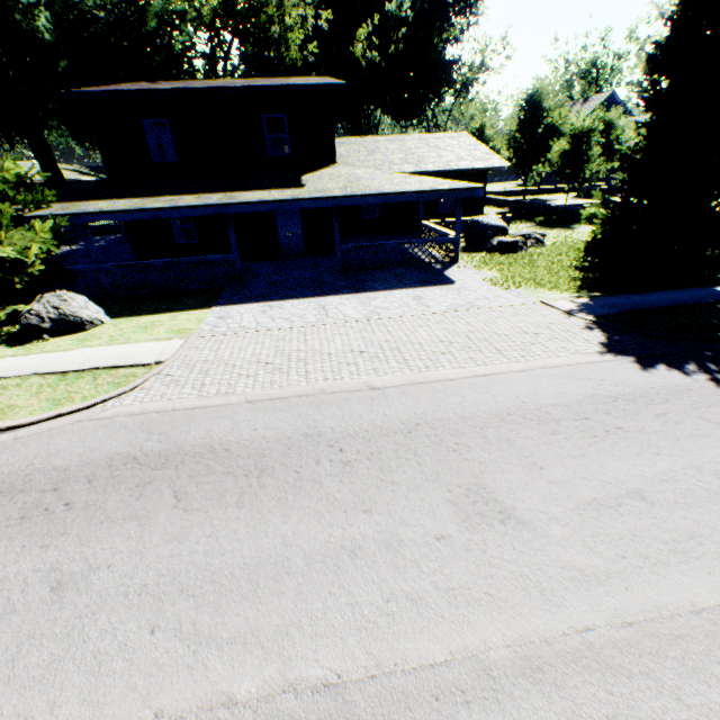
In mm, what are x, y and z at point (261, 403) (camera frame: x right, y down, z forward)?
(-1828, 804, 6684)

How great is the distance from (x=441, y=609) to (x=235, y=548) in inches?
91.0

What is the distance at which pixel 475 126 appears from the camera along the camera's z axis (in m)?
36.5

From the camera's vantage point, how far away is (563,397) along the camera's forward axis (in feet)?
20.9

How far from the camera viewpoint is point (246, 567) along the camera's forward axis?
3.91 meters

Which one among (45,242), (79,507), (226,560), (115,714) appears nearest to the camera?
(115,714)

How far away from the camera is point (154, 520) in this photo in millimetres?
4508

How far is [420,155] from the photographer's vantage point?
74.6 feet

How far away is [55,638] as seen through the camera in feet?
11.1

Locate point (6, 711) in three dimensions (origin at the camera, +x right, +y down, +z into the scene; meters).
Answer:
(-2.89, 2.87, 2.94)

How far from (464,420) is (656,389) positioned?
3.64 m

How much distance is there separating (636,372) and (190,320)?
11.3 metres

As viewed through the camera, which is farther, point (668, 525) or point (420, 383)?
point (420, 383)

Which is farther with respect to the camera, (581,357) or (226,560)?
(581,357)

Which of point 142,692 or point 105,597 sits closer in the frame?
point 142,692

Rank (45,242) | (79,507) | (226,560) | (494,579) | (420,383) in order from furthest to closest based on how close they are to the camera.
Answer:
(45,242), (420,383), (79,507), (226,560), (494,579)

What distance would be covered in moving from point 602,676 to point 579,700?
0.30m

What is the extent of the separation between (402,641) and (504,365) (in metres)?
5.54

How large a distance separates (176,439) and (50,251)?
10.4m

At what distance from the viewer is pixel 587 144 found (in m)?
23.4

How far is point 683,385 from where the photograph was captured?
6516 mm

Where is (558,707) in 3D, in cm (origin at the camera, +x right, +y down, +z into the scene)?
(154, 270, 280)

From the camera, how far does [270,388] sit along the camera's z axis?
7.12 meters
